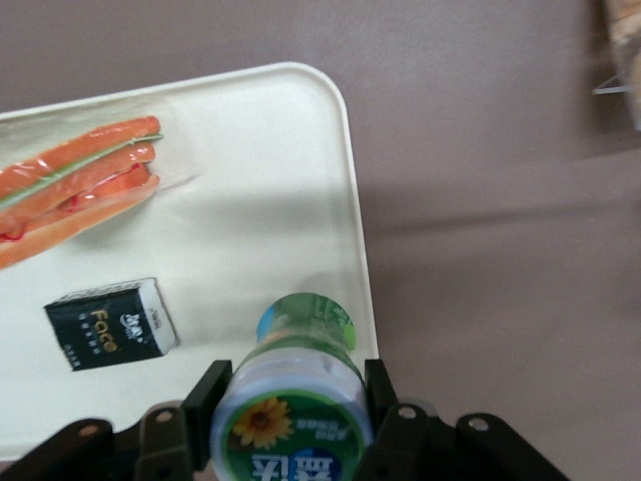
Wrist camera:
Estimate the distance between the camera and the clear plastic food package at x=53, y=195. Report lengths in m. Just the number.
0.192
